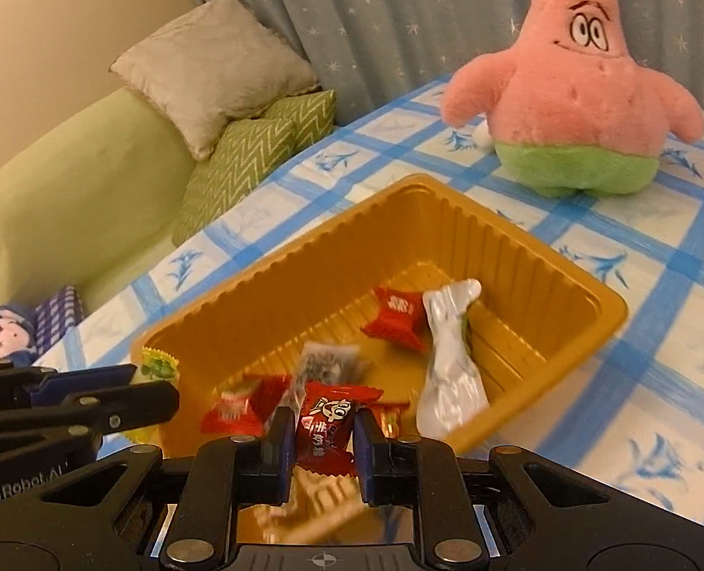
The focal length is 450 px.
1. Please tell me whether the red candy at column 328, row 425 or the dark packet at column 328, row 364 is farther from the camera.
the dark packet
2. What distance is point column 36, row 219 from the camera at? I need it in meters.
1.002 m
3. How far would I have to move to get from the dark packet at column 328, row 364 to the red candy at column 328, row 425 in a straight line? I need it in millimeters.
168 mm
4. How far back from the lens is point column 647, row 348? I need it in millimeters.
257 mm
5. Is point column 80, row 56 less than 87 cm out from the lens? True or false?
false
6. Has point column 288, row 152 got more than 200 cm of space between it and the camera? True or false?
false
